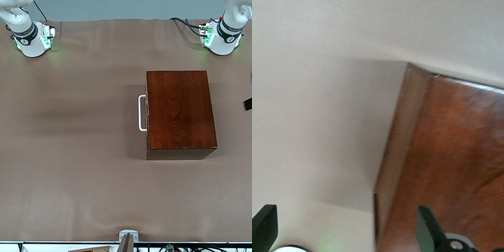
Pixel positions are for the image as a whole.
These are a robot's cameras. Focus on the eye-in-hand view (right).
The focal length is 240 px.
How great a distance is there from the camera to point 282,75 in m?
0.526

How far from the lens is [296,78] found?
0.529 metres

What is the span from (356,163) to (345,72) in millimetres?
228

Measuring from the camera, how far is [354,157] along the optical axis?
23.45 inches

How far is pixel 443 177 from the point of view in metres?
0.372

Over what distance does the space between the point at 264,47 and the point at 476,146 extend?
0.469m

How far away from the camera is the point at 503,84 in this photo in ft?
1.796

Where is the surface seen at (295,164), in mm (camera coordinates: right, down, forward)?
(-214, 100, 597)

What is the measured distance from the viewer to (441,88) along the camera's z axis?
0.330m

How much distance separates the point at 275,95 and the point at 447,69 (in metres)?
0.397

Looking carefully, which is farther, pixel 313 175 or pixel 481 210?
pixel 313 175

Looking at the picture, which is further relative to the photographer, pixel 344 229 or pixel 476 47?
pixel 344 229

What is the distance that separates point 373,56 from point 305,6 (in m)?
0.175

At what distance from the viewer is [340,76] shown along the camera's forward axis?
531 millimetres

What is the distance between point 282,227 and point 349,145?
33.0cm

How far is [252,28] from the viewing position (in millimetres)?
493

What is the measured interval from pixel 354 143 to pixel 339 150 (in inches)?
1.72

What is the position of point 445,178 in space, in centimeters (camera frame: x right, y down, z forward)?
(10.4, 8.1, 37.3)

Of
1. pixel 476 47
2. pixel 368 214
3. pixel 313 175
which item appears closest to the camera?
pixel 476 47

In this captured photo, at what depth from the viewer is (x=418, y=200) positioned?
385 mm

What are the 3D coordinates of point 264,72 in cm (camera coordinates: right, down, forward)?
(-25.8, -12.1, 52.3)

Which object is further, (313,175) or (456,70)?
(313,175)

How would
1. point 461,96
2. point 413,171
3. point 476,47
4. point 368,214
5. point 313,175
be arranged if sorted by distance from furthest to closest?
point 368,214 → point 313,175 → point 476,47 → point 413,171 → point 461,96
